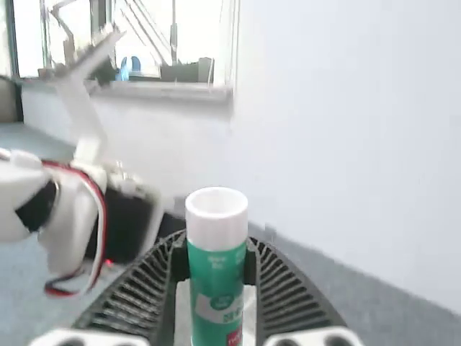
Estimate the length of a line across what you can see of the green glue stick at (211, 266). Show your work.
Actual span ≈ 1.9 cm
Endpoints: (189, 266), (244, 266)
Span in pixels = 244 − 189 = 55 px
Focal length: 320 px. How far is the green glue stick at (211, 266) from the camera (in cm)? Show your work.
Depth = focal length × actual span ÷ span in pixels = 320 × 1.9 ÷ 55 = 11.1 cm
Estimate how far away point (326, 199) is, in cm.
51.2
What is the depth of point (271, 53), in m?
0.616
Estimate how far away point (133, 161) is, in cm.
103.1
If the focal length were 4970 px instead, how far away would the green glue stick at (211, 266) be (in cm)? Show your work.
Depth = focal length × actual span ÷ span in pixels = 4970 × 1.9 ÷ 55 = 171.7 cm
